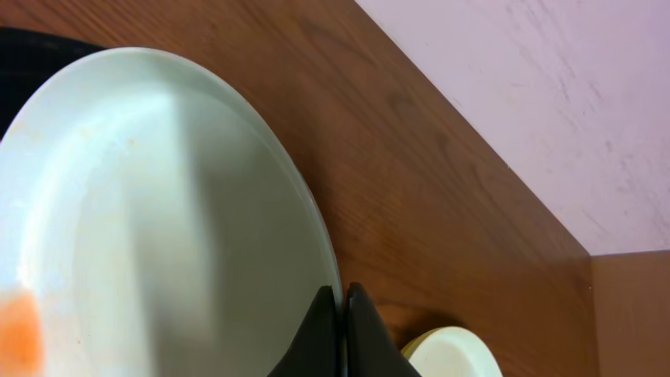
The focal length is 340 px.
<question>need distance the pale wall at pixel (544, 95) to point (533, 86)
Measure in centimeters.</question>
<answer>Around 2.2 centimeters.</answer>
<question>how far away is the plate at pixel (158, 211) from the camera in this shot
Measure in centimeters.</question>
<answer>Around 14.3 centimeters.</answer>
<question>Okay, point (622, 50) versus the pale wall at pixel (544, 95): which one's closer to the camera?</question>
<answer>Point (622, 50).</answer>
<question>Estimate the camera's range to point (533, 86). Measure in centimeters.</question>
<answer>Around 44.0 centimeters.</answer>
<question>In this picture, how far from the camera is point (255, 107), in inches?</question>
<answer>Around 11.7 inches.</answer>
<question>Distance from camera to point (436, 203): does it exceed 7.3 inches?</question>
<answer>Yes.</answer>
